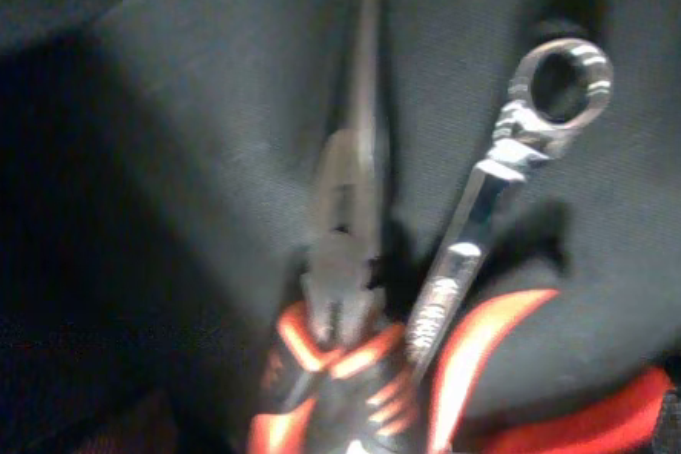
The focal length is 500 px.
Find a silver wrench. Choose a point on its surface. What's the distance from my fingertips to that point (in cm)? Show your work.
Where the fingertips would meet: pixel (411, 414), depth ≈ 9.5 cm
Silver wrench: pixel (531, 140), depth ≈ 10.5 cm
Ahead = object depth − fingertip depth = 10.5 − 9.5 = 1.0 cm
Right of the fingertips ≈ 2.5 cm
Down from the fingertips ≈ -5.4 cm
Distance = √(ahead² + right² + down²) = √(1.0² + 2.5² + (-5.4)²) = 6.0 cm
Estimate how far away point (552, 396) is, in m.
0.15
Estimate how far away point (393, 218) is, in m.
0.13
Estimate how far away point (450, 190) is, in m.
0.12
